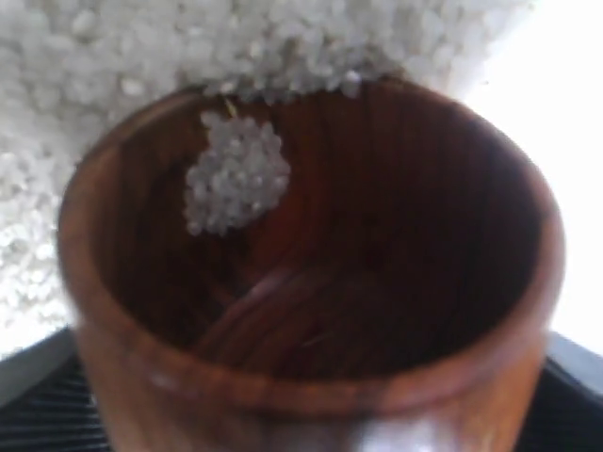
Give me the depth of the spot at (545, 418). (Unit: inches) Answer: Close to 3.1 inches.
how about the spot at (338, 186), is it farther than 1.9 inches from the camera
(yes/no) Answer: Yes.
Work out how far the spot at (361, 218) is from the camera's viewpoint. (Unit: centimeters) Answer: About 11.3 centimeters.
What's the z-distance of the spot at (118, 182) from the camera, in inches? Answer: I'd estimate 3.2 inches.
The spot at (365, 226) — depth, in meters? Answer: The depth is 0.113 meters.
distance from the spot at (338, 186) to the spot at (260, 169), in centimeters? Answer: Roughly 2.0 centimeters in a straight line.
